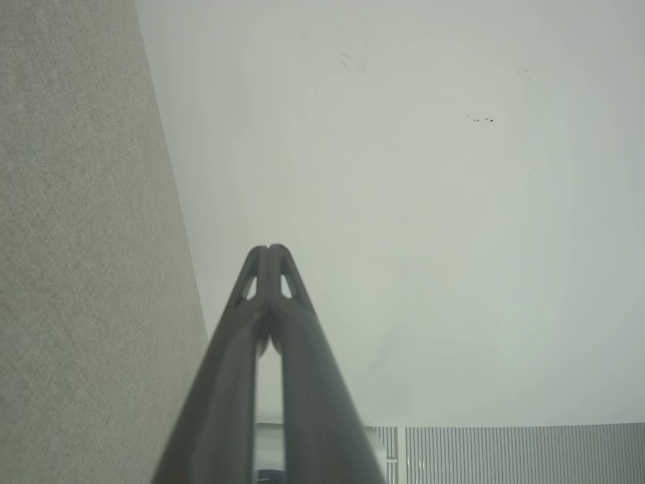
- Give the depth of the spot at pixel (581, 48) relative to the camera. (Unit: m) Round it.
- 0.52 meters
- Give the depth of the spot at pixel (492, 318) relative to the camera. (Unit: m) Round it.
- 0.81 meters
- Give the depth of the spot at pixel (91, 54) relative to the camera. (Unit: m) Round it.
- 0.20 meters
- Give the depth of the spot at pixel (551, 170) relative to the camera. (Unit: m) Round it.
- 0.62 meters
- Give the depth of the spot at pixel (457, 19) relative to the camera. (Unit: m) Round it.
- 0.50 meters
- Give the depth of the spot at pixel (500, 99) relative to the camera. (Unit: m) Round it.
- 0.56 meters
